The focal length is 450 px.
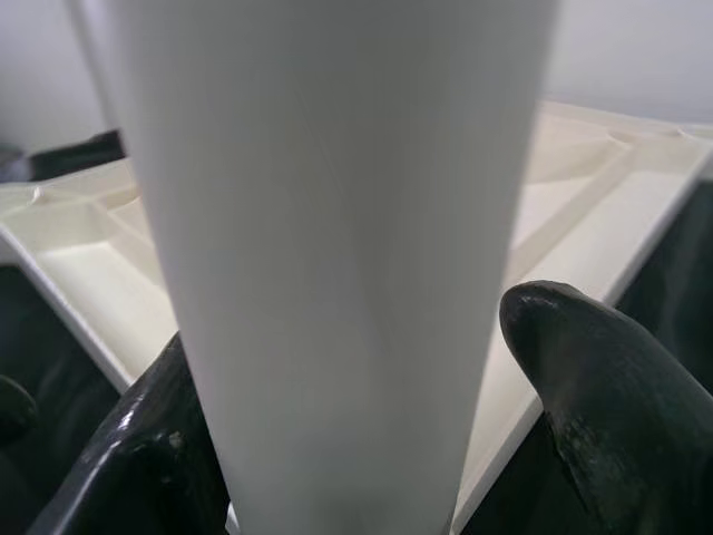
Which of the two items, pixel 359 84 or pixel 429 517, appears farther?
pixel 429 517

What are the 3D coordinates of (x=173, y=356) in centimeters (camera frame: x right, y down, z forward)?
(-2.7, 1.4, 6.6)

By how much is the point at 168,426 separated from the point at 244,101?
0.138 ft

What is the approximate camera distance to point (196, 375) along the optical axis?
0.061 m

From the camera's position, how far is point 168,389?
0.062m

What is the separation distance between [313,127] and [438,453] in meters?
0.048

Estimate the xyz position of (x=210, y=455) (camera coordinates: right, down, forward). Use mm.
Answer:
(-20, 26, 61)

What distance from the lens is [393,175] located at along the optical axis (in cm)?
4.9

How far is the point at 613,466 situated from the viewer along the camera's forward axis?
6.2 cm

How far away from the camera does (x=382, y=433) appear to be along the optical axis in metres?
0.059

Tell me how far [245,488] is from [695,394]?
0.203ft

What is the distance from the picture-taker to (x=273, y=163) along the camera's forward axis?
4.9 cm

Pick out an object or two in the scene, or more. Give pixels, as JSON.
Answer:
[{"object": "tube", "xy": [334, 246]}]

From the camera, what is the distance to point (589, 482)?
6.5 centimetres

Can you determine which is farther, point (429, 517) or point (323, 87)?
point (429, 517)

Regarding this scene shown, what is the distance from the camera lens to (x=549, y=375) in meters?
0.077
